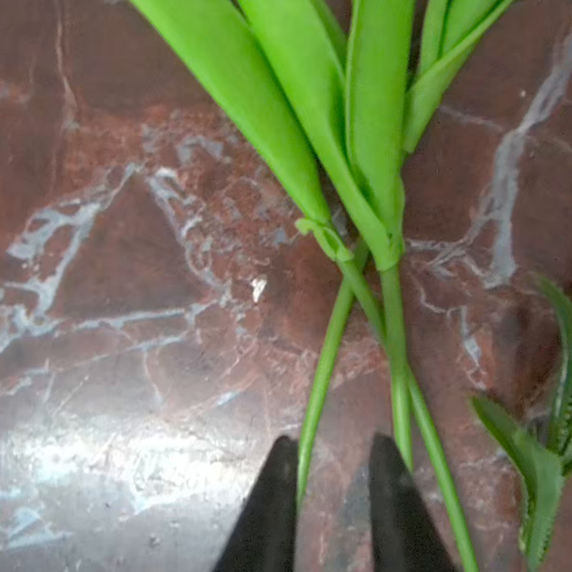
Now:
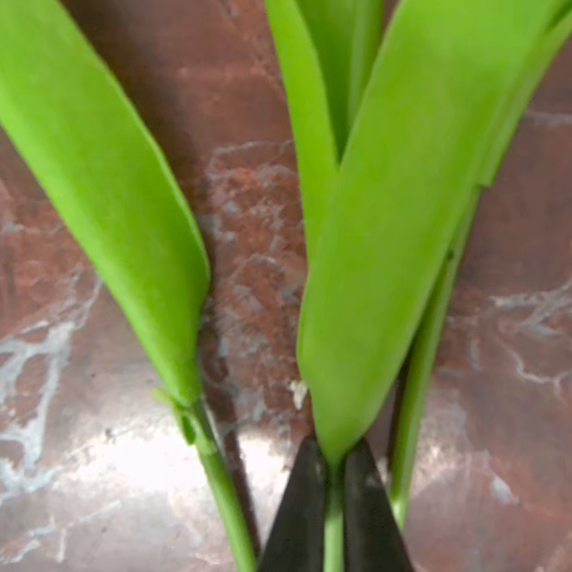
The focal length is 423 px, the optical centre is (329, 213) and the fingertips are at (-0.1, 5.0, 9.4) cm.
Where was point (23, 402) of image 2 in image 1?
[47, 260]
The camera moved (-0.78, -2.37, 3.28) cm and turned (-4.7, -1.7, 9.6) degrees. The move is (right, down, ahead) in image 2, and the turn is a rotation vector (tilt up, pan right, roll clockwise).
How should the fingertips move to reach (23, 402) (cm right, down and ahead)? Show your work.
Same point in image 1: (47, 260)
Lens distortion: small
Without the rotation = (47, 260) rotated by (4.7, 1.7, -9.6) degrees = (76, 269)
Shift in y = 269 - 402 = -133 px
Pixels from centre = 269 - 213 = 56 px
Depth = (focal length × move down - pixels from centre × move ahead) / shift = (423 × (-2.37) - 56 × 3.28) / (-133) = (-1002.51 - 183.68) / (-133) = -1186.19 / (-133) = 8.9 cm
Right of the camera ≈ -6.4 cm
Down from the camera ≈ 3.7 cm
Offset = (right, down, depth) - fingertips = (-6.4, 3.7, 8.9) - (-0.1, 5.0, 9.4) = (-6.3, -1.3, -0.5) cm
Between the fingers? no
